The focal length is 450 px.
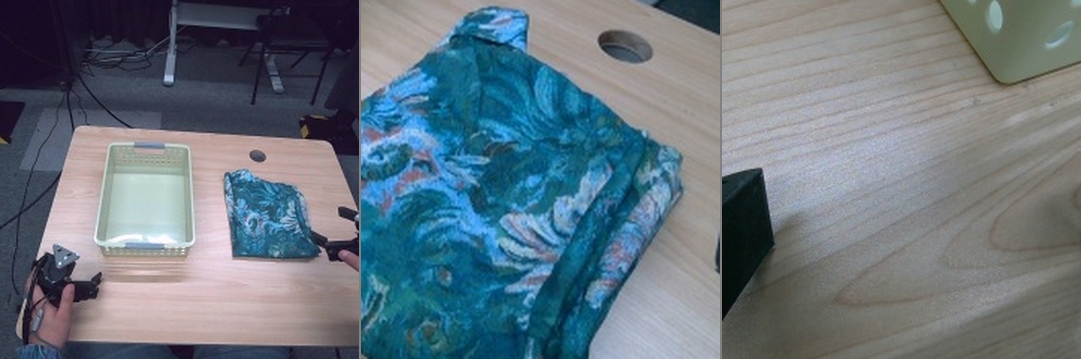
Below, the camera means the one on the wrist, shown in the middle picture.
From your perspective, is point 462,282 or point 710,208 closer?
point 462,282

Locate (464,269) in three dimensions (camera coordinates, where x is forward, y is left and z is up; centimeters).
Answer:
(22.4, 3.9, -4.5)

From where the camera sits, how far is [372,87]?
12.26 inches

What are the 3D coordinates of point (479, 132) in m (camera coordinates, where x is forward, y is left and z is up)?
(0.277, 0.039, 0.030)

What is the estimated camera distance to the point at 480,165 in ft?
0.884

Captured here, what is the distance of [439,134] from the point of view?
0.271 m

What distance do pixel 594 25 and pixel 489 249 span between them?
0.888 ft

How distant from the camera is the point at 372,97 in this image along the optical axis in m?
0.277

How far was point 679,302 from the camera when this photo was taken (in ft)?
0.861

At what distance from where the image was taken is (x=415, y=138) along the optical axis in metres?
0.259

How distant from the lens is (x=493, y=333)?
204mm

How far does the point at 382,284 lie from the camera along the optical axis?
0.694 ft

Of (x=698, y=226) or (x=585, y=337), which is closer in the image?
(x=585, y=337)

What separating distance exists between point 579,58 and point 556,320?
245 mm

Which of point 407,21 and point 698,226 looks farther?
point 407,21

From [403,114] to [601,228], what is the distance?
0.138 meters

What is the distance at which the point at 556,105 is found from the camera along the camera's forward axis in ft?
0.917

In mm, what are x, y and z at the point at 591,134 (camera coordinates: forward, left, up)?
(273, -29, 27)

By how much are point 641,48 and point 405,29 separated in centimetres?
21.2

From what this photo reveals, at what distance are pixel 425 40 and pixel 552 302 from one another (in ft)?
0.823

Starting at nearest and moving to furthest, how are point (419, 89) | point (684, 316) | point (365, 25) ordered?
point (684, 316) < point (419, 89) < point (365, 25)

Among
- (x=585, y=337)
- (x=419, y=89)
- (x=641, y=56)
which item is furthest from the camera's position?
(x=641, y=56)

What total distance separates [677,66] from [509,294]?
0.278m
